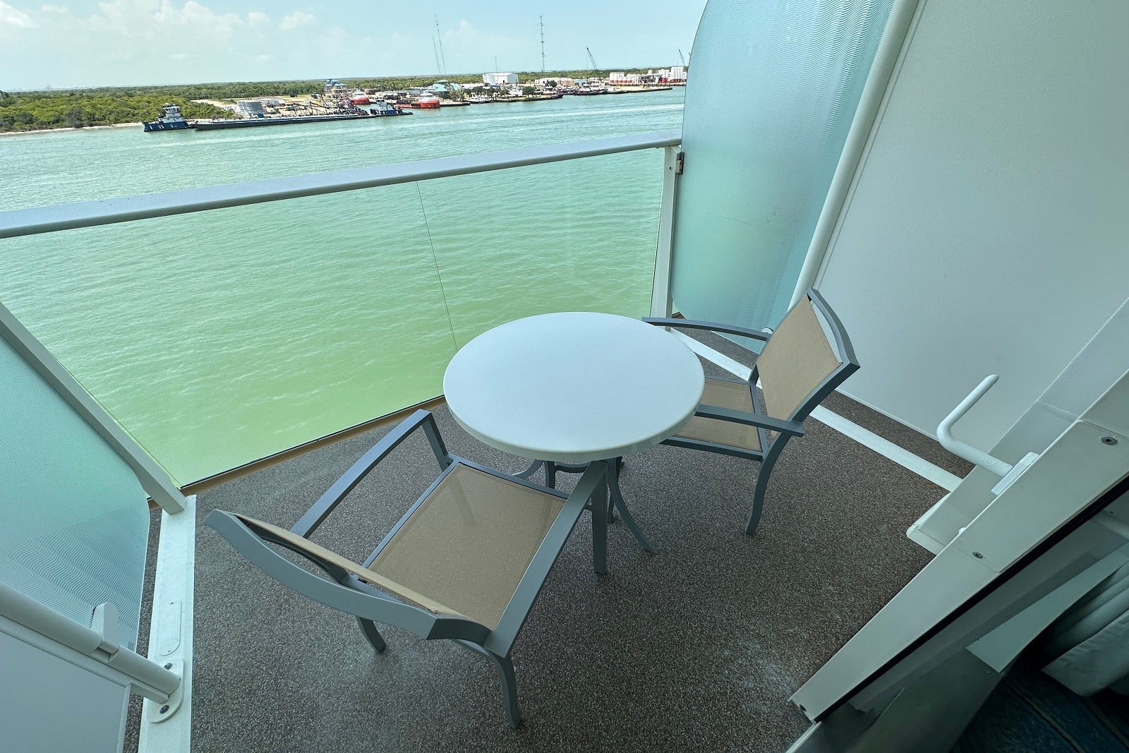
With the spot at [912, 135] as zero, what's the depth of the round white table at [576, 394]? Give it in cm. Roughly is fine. About -40 centimeters.
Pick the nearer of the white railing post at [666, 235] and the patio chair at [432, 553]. Should be the patio chair.
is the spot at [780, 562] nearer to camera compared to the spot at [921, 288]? yep
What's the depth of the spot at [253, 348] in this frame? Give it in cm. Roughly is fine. About 162 centimeters from the camera.
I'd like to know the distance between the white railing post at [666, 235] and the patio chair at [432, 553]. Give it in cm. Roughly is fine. The distance is about 173 centimeters.
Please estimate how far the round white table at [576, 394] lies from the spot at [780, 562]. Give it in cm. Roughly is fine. Close to 81 centimeters.
